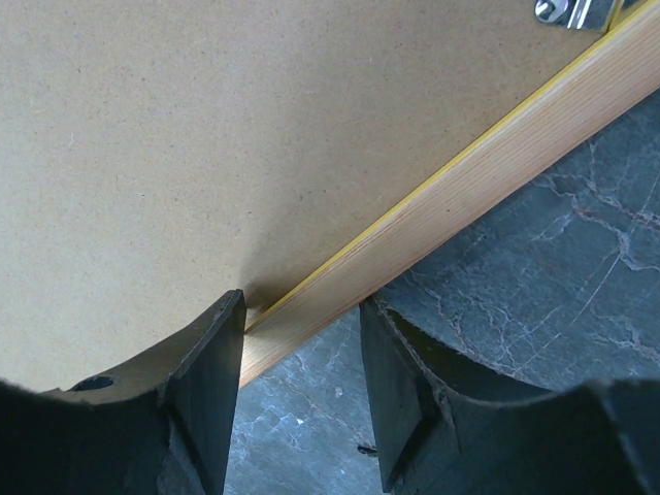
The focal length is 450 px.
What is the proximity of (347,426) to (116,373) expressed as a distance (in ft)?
0.388

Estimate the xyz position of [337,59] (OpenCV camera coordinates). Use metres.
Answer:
(0.002, -0.050, 0.118)

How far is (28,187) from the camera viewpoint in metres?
0.162

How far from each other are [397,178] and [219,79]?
59 mm

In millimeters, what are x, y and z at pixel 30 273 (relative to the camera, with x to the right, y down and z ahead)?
(-125, 11, 178)

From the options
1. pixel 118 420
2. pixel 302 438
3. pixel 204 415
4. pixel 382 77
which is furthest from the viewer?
pixel 302 438

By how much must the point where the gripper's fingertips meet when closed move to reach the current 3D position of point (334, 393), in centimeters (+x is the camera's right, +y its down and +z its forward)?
(1.1, 3.9, 2.3)

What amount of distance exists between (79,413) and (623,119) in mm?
133

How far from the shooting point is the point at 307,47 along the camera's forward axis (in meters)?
0.119

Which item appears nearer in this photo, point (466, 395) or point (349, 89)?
point (466, 395)

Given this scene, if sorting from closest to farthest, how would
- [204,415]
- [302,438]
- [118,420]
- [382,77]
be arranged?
[118,420] → [204,415] → [382,77] → [302,438]

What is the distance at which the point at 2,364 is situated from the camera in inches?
8.10

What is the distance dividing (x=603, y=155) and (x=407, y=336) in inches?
2.87

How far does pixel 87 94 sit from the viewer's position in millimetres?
140

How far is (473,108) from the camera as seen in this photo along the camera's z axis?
0.376 ft

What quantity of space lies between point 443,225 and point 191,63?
0.282ft

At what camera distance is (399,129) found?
4.76 inches

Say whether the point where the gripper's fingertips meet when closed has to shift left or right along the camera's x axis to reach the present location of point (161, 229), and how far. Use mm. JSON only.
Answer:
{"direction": "left", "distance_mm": 50}

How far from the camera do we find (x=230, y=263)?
0.151 metres

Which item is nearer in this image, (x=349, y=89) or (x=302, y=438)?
(x=349, y=89)

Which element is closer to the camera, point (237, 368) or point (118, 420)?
point (118, 420)

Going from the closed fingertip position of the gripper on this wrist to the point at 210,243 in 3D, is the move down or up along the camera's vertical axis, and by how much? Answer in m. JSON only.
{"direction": "up", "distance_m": 0.019}

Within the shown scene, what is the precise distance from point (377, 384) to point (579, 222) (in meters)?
0.073

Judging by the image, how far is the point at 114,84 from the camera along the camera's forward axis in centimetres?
13.6

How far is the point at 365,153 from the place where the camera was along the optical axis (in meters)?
0.125

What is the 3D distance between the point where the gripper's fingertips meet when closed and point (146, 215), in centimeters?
6.2

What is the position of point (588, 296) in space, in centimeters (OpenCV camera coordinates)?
(7.6, 1.4, 13.4)
